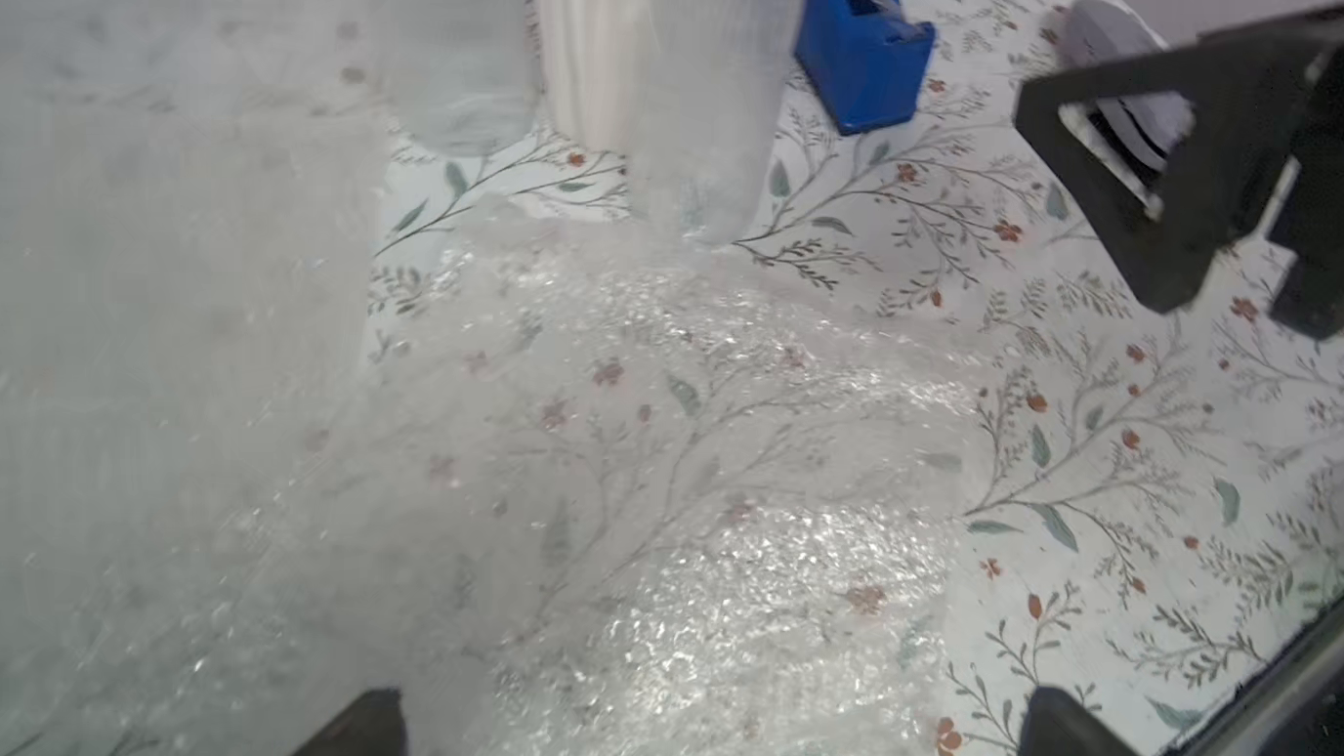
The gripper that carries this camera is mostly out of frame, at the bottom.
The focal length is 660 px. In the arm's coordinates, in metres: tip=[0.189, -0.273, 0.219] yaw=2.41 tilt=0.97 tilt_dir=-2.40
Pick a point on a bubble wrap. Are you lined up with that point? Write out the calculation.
Bubble wrap: pixel (613, 530)
Going straight down, the gripper lands at: (670, 726)
Gap right in the picture: about -0.030 m
Gap up in the picture: about 0.077 m
Picture right, in the arm's axes = (cos(yaw), sin(yaw)) = (cos(2.41), sin(2.41)) = (-0.744, 0.668)
Picture up, in the arm's axes = (-sin(yaw), cos(yaw)) = (-0.668, -0.744)
Move = gap right * picture right + gap up * picture up = -0.030 * (-0.744, 0.668) + 0.077 * (-0.668, -0.744) = (-0.029, -0.077) m
Target = tip + move = (0.189, -0.273) + (-0.029, -0.077) = (0.160, -0.350) m
Length of the move = sqrt((-0.029)^2 + (-0.077)^2) = 0.082 m
Lined up (within 0.02 m)? 0.082 >= 0.02, so no
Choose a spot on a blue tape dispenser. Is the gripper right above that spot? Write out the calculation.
Blue tape dispenser: pixel (861, 50)
Going straight down, the gripper lands at: (670, 726)
Gap right in the picture: about 0.103 m
Gap up in the picture: about 0.348 m
Picture right, in the arm's axes = (cos(yaw), sin(yaw)) = (cos(2.41), sin(2.41)) = (-0.744, 0.668)
Picture up, in the arm's axes = (-sin(yaw), cos(yaw)) = (-0.668, -0.744)
Move = gap right * picture right + gap up * picture up = 0.103 * (-0.744, 0.668) + 0.348 * (-0.668, -0.744) = (-0.309, -0.190) m
Target = tip + move = (0.189, -0.273) + (-0.309, -0.190) = (-0.120, -0.463) m
Length of the move = sqrt((-0.309)^2 + (-0.190)^2) = 0.363 m
Lined up (within 0.02 m)? 0.363 >= 0.02, so no
